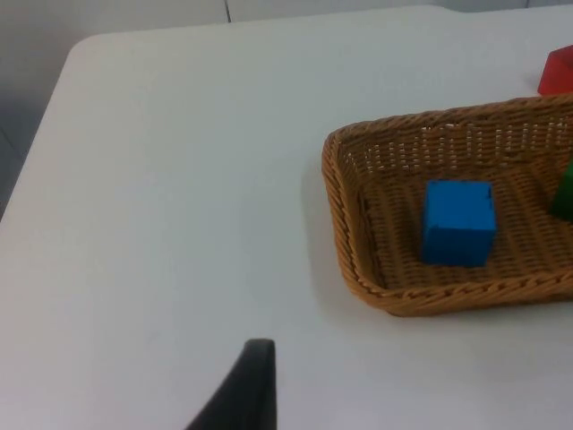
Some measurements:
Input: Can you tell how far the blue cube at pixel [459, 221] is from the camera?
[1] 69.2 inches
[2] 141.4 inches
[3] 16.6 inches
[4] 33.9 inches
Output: [3] 16.6 inches
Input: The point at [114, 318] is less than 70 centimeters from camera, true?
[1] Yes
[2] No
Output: [1] Yes
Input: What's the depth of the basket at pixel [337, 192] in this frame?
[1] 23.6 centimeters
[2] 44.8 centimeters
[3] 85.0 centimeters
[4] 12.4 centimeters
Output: [2] 44.8 centimeters
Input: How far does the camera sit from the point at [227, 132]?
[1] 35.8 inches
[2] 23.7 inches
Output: [2] 23.7 inches
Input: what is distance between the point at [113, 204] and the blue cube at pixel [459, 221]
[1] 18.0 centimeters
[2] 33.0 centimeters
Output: [2] 33.0 centimeters
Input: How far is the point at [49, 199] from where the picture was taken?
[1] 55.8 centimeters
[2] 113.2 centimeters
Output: [1] 55.8 centimeters
